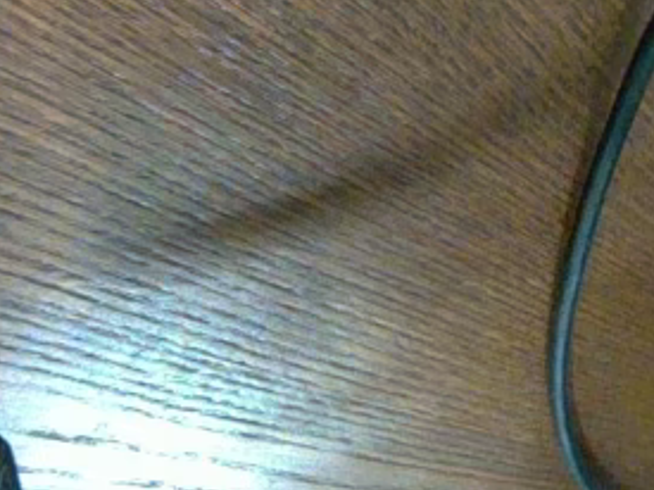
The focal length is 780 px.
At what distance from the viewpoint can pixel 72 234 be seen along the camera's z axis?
0.104 metres

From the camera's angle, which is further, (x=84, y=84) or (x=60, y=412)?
(x=60, y=412)

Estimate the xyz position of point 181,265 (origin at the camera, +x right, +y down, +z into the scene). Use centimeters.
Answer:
(-2.0, 0.3, 11.2)

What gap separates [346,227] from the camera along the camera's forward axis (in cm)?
12.0

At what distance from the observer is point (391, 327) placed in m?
0.134

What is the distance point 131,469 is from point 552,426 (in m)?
0.091

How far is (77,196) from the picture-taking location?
102mm

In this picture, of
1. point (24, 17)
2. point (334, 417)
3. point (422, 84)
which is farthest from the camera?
point (334, 417)

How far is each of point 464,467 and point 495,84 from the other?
3.38 inches

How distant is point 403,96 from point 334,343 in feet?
0.145

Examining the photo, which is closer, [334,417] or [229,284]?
[229,284]

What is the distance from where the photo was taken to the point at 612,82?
0.411ft

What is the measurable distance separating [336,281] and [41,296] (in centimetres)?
4.3

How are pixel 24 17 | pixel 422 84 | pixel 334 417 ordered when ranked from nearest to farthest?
pixel 24 17
pixel 422 84
pixel 334 417

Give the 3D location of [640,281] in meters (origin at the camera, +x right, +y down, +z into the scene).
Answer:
(0.065, 0.008, 0.156)

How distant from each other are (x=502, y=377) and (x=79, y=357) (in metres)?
0.081

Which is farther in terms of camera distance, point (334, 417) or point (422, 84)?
point (334, 417)

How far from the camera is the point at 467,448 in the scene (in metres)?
0.161

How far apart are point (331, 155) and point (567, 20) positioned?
0.043 meters

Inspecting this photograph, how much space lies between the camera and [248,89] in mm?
103

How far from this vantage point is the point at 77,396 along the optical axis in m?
0.117

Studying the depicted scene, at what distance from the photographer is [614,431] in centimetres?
18.0

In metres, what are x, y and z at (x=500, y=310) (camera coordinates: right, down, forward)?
(0.033, 0.012, 0.143)
